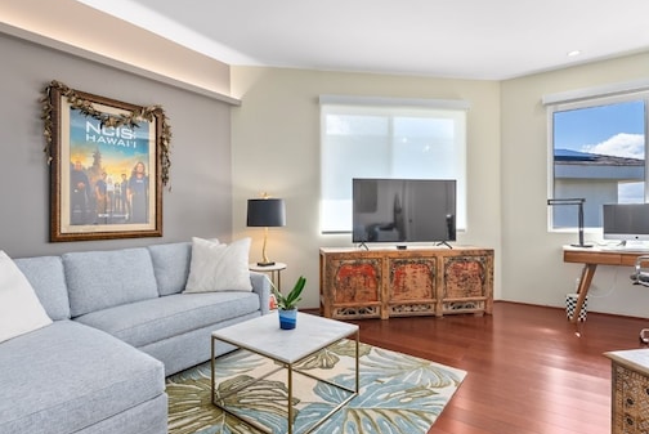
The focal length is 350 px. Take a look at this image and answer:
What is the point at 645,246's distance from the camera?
11.4ft

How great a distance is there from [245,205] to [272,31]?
69.4 inches

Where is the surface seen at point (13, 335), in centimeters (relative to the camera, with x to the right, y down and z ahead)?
(-159, 60, 175)

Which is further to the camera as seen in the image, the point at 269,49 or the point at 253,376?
the point at 269,49

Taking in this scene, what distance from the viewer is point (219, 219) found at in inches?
149

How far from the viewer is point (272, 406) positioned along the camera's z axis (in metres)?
1.98

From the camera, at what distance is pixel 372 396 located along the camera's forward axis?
211 centimetres

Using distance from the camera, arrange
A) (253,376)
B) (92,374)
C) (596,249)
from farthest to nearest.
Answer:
(596,249) > (253,376) > (92,374)

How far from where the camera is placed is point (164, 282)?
285 cm

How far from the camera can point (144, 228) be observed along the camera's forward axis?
3.12m

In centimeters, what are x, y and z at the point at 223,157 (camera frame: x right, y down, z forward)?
(-111, -64, 382)

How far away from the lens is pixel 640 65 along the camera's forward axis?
370 cm

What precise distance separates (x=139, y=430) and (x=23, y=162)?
80.6 inches

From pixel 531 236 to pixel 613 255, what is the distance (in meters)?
0.97

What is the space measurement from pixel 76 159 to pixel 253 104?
1872 millimetres

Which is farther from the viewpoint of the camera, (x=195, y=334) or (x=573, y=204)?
(x=573, y=204)

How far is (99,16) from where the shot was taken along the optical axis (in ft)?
9.35

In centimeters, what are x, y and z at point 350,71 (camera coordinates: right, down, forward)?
(30, -170, 416)

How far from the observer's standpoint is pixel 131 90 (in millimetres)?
3044

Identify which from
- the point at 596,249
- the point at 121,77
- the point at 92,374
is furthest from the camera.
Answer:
the point at 596,249

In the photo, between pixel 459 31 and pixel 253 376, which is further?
pixel 459 31

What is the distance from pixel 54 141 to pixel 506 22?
3744 millimetres

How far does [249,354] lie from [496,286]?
3291mm
